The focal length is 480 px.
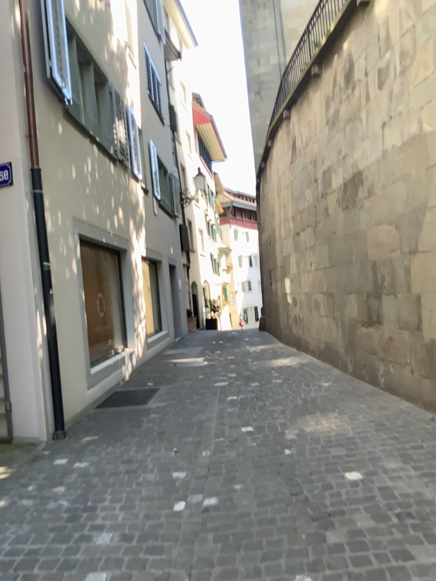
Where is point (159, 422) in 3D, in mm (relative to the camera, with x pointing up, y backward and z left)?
(-1307, -4738, 587)

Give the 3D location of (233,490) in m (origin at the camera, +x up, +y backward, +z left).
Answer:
(-1.26, -3.03, -0.09)

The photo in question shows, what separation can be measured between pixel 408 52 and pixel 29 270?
3.86 m

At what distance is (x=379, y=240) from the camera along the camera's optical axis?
4805mm

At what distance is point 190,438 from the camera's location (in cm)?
416

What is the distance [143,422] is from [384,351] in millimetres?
2526

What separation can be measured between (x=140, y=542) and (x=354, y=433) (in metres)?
1.98

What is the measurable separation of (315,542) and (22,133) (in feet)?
13.5

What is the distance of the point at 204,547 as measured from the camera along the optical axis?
96.0 inches

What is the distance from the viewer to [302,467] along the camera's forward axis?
10.7 feet

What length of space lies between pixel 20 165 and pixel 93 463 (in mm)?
2697

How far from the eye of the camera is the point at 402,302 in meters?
4.50

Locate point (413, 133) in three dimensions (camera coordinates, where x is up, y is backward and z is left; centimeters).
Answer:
(132, -412, -166)

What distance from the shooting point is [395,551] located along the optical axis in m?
2.20

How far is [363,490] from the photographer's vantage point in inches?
111

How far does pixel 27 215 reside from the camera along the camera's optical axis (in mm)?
4434

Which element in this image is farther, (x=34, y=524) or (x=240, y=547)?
(x=34, y=524)

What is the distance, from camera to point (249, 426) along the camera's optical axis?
4.34 meters

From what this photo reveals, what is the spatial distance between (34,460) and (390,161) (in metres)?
4.10
